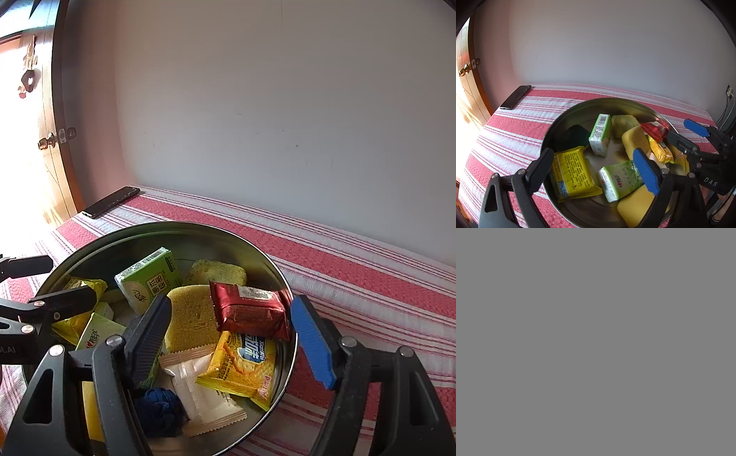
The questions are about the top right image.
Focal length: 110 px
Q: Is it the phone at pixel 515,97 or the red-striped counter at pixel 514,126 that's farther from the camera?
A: That's the phone.
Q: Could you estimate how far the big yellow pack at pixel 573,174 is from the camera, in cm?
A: Approximately 12.6cm.
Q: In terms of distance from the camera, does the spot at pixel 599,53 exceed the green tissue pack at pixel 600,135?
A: Yes.
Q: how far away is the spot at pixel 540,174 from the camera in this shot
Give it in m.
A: It's 0.076m away.
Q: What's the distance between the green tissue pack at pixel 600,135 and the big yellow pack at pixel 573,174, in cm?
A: My estimate is 7.6cm.
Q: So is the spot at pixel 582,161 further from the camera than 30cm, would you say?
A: No.
